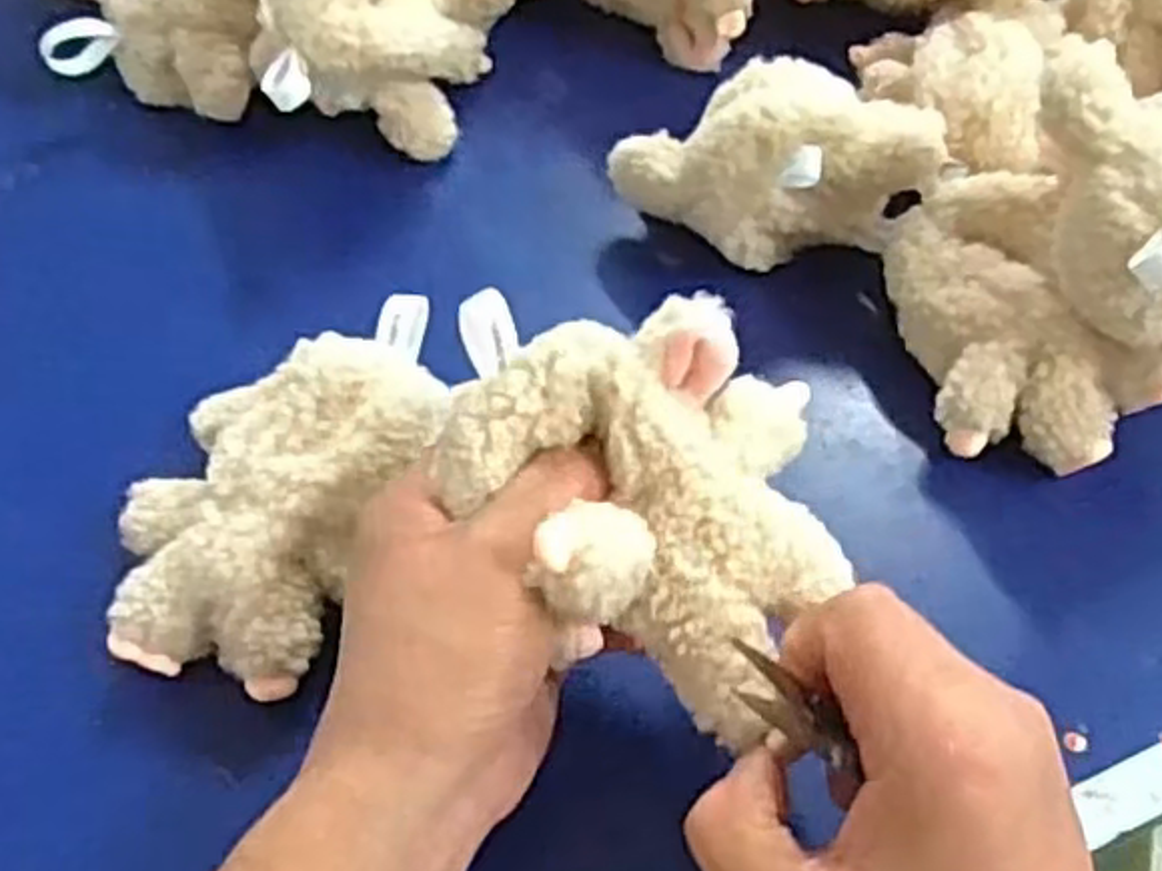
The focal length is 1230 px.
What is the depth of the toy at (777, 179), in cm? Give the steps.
Edge pixels: (606, 159), (949, 159)
True size ≈ 13.3 cm
Size in the image = 949 − 606 = 343 px
Distance = focal length × true size / size in the image = 1230 × 13.3 / 343 = 47.7 cm
